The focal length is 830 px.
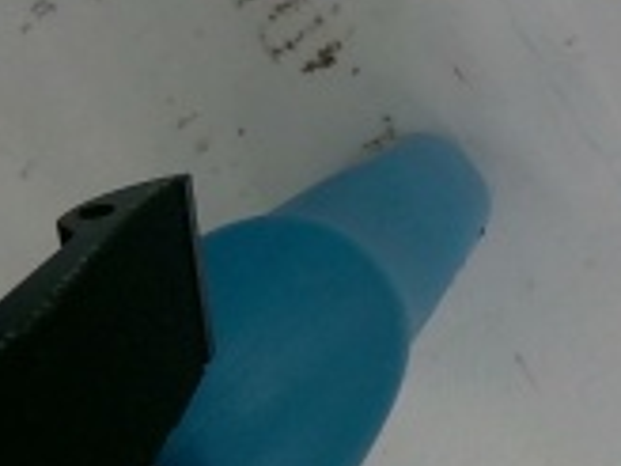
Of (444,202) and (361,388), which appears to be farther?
(444,202)

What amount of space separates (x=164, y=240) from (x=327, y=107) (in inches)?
7.96

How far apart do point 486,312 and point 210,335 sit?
20.0 cm

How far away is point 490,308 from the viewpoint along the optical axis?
0.289 metres

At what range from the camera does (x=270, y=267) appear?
0.143m

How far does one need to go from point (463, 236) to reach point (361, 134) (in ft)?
0.205

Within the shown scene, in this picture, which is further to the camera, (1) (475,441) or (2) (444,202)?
(1) (475,441)

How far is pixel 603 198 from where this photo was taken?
26.8 centimetres

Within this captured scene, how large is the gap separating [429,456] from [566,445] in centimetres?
5.0

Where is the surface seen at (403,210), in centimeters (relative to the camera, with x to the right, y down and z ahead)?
(2.4, -0.6, 20.8)

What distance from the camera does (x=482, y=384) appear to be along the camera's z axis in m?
0.296

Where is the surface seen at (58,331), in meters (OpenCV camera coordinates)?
(-0.020, 0.008, 0.076)

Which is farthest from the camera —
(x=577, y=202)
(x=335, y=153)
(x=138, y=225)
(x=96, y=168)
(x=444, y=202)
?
(x=96, y=168)

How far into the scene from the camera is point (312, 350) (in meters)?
0.137

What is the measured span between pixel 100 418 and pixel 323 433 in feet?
0.199

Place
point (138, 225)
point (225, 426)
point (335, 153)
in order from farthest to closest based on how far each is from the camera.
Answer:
point (335, 153), point (225, 426), point (138, 225)

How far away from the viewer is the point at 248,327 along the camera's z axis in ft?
0.440

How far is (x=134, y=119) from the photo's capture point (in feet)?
1.027

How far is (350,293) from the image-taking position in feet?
0.468

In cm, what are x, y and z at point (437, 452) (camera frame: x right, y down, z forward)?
(4.7, 8.0, 30.7)

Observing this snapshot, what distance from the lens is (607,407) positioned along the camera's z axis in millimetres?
284

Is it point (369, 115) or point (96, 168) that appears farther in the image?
point (96, 168)
